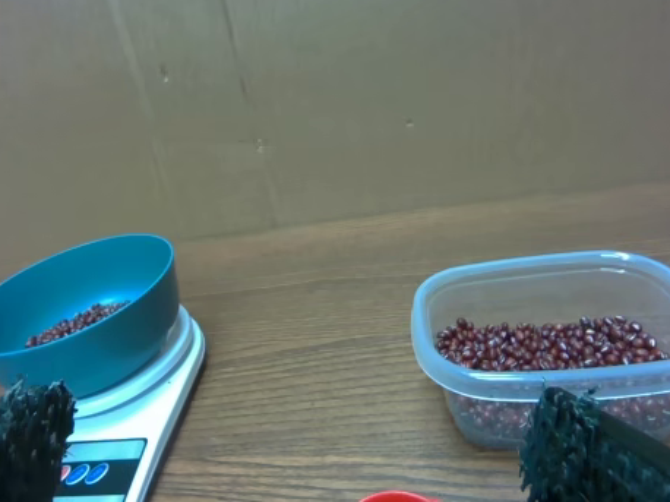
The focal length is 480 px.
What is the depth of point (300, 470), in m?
0.30
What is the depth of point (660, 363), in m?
0.23
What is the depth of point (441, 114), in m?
0.56
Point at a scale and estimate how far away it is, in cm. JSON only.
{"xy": [128, 416], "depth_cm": 34.4}
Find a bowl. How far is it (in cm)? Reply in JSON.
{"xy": [119, 268], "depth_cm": 44.9}
